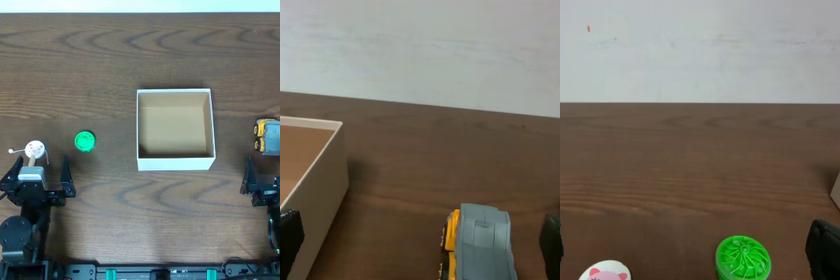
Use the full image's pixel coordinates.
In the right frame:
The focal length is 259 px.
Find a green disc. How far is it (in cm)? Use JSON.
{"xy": [743, 259], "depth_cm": 23.8}
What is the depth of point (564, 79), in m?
0.581
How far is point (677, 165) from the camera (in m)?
0.405
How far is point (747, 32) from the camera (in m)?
0.523
